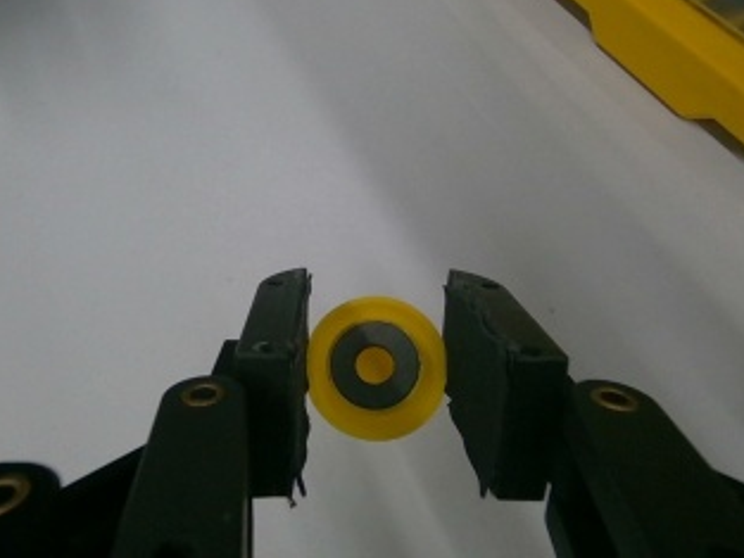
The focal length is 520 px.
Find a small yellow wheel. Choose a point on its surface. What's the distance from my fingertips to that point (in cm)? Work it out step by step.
Where the fingertips would meet: pixel (365, 303), depth ≈ 11.2 cm
Small yellow wheel: pixel (376, 347), depth ≈ 8.7 cm
Forward = object depth - fingertip depth = 8.7 - 11.2 = -2.5 cm
Right of the fingertips ≈ 0.0 cm
Down from the fingertips ≈ 0.6 cm
Distance = √(forward² + right² + down²) = √((-2.5)² + 0.0² + 0.6²) = 2.6 cm
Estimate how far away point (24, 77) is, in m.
0.24
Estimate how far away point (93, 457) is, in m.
0.16
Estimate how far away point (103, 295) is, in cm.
18.2
